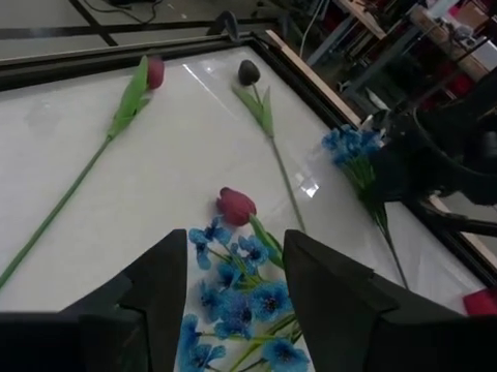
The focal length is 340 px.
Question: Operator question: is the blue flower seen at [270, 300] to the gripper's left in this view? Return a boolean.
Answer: false

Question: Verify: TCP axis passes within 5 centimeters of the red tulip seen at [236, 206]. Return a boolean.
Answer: false

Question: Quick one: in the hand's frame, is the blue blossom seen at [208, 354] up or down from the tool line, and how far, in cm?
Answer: 14.6 centimeters down

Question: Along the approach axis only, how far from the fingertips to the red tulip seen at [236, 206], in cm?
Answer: 23.4 centimeters

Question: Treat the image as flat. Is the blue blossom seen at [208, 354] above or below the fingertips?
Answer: below

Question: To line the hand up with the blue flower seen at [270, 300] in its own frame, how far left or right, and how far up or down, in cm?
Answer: 3.9 centimeters right, 11.6 centimeters down

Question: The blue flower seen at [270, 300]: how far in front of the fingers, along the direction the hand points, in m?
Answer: 0.120 meters

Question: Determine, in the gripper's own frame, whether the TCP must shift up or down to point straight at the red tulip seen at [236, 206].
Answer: down

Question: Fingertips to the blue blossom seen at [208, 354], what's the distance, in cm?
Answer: 17.4 centimeters

